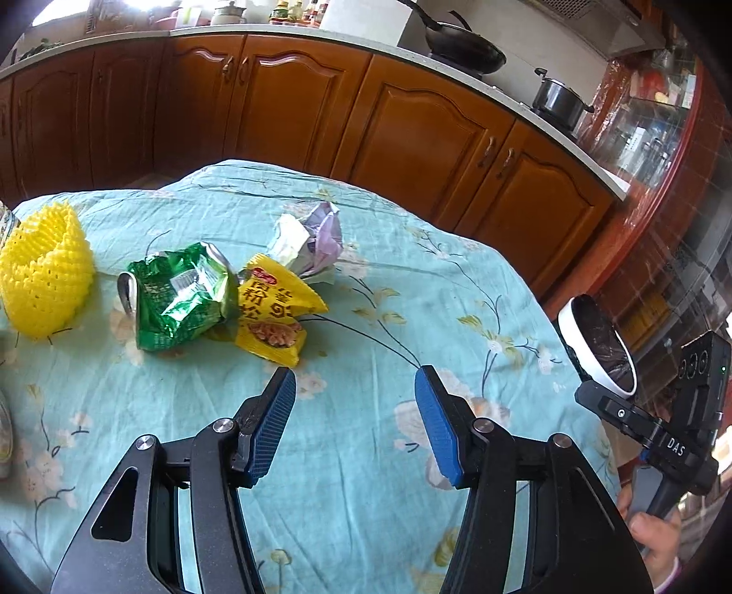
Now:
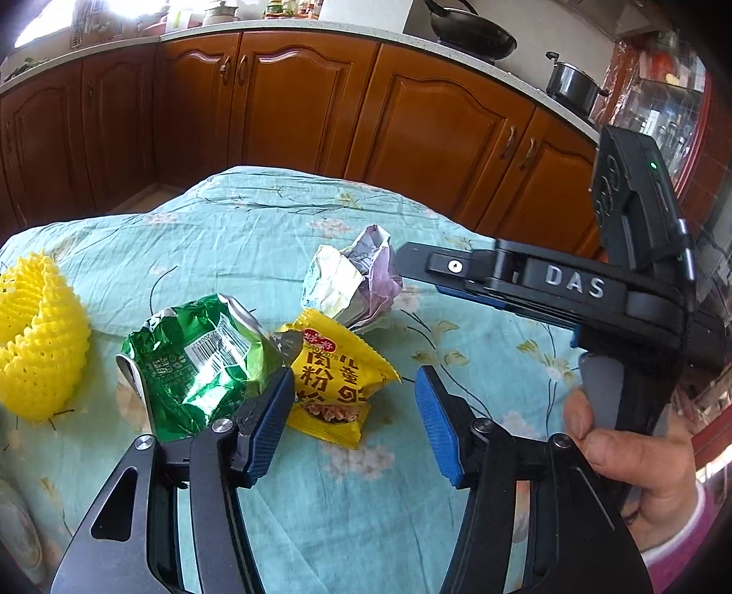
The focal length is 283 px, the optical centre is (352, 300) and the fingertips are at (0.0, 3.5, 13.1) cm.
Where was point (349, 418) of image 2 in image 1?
[288, 343]
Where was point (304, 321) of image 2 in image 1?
[254, 262]
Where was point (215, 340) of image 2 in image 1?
[194, 275]
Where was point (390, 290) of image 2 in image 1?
[334, 250]
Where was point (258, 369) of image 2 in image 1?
[222, 293]
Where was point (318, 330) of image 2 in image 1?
[264, 268]
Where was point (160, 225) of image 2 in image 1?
[160, 199]
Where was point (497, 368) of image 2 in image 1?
[434, 332]
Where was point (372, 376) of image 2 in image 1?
[302, 303]
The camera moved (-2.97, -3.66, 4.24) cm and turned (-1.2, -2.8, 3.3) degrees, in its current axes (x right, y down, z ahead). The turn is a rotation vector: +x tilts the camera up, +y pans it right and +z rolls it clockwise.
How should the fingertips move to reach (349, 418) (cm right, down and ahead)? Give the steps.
In image 1: (288, 343)
Lens distortion: too large to triangulate
Estimated depth ≈ 14.3 cm
Right of the camera ≈ -0.2 cm
Down from the camera ≈ 6.4 cm
From the fingertips = (right, down, depth) − fingertips = (-0.2, 6.4, 14.3) − (0.0, 3.5, 13.1) = (-0.2, 2.9, 1.2) cm
Between the fingers? no
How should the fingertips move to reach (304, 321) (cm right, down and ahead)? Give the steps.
In image 1: (254, 262)
Lens distortion: small
Corrected for the turn = (254, 262) rotated by (1.2, 2.8, -3.3) degrees = (267, 262)
Parallax in y = 262 − 321 = -59 px
Pixels from centre = 262 − 300 = -38 px
Depth = (focal length × move down − pixels from centre × move ahead) ÷ parallax = (283 × (-3.66) − (-38) × 4.24) ÷ (-59) = (-1035.78 − (-161.12)) ÷ (-59) = -874.66 ÷ (-59) = 14.8 cm
Right of the camera = (x − centre x) × depth ÷ focal length = (304 − 352) × 14.8 ÷ 283 = -2.5 cm
Down from the camera = (y − centre y) × depth ÷ focal length = (321 − 300) × 14.8 ÷ 283 = 1.1 cm
From the fingertips = (right, down, depth) − fingertips = (-2.5, 1.1, 14.8) − (0.0, 3.5, 13.1) = (-2.5, -2.4, 1.7) cm
Between the fingers? no
